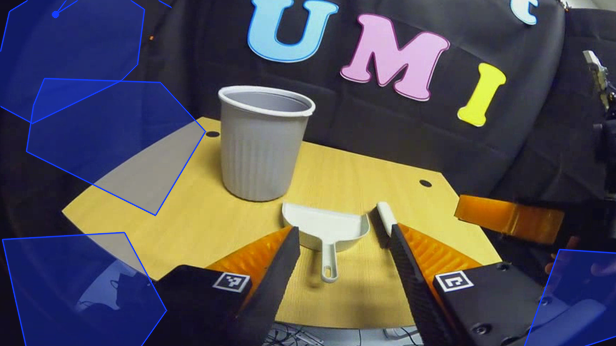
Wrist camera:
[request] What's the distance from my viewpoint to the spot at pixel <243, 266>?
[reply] 9.7 cm
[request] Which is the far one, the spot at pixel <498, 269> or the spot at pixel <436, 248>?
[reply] the spot at pixel <436, 248>
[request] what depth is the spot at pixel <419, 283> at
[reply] 7.6 cm
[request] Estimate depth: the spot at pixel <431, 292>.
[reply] 6.6 cm
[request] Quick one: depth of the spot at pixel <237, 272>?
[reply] 9.1 cm
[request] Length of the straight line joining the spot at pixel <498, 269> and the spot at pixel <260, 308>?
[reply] 9.6 cm
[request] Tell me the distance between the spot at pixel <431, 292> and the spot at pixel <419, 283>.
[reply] 1.0 cm
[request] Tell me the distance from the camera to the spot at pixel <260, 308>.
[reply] 7.2 cm
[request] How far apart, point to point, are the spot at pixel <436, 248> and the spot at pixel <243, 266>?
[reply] 9.6 cm
